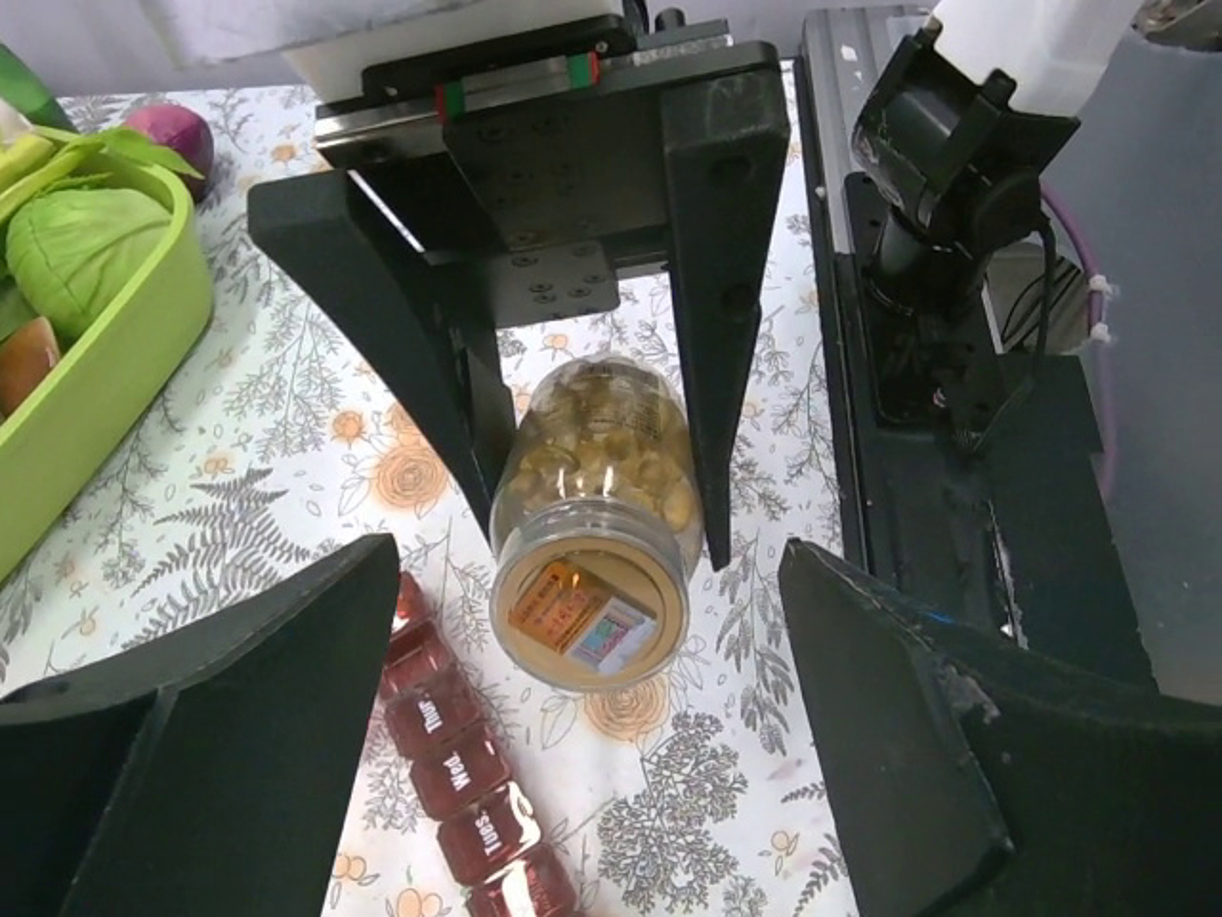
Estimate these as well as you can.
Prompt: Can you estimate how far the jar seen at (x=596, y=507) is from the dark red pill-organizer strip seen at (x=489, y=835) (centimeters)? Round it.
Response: 22 cm

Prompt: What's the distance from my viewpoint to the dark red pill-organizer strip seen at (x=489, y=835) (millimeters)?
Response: 307 mm

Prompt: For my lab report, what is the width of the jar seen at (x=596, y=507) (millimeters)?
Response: 49 mm

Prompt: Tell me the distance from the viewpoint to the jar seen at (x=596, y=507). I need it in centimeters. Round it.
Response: 15 cm

